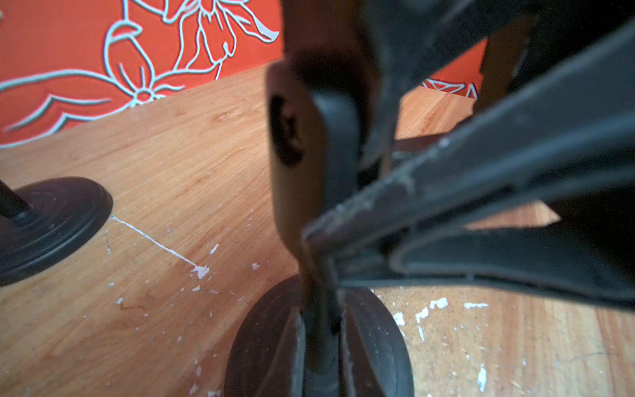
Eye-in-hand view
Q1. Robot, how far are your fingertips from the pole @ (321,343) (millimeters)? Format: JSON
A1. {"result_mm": 20}

